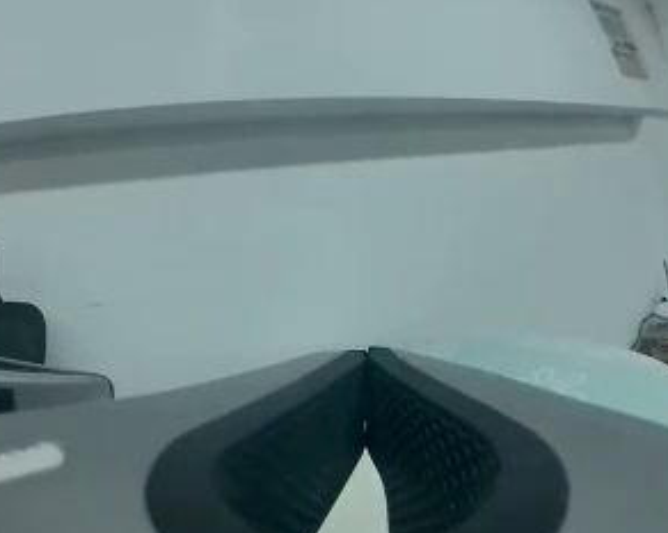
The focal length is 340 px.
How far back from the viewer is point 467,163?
3.999 ft

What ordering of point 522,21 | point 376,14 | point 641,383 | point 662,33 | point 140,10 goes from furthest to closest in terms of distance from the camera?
point 662,33, point 522,21, point 376,14, point 140,10, point 641,383

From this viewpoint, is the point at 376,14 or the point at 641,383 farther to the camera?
the point at 376,14

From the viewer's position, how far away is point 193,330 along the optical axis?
995 mm

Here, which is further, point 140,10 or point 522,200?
point 522,200

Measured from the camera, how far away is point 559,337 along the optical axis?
4.231ft

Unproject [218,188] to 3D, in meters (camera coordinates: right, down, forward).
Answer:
(-0.357, -0.228, 1.021)

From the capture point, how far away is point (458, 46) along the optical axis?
1042 mm

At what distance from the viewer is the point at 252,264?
103.8 cm

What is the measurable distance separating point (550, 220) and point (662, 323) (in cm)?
82.7

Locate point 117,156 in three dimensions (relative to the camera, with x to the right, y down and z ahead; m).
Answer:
(-0.672, -0.307, 0.946)

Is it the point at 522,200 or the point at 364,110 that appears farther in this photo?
the point at 522,200

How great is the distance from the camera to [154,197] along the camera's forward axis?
0.975 meters

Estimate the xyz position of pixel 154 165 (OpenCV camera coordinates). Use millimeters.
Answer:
(-555, -286, 974)

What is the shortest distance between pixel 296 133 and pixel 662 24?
271.6 centimetres

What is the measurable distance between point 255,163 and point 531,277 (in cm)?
113.0

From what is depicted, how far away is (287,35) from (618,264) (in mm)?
1798

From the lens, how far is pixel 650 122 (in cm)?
148.1

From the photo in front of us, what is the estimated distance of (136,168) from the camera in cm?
96.2

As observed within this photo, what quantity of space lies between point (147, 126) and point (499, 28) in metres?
1.389

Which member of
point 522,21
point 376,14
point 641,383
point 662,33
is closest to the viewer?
point 641,383

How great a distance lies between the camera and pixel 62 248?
0.908m

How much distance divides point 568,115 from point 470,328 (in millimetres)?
1178
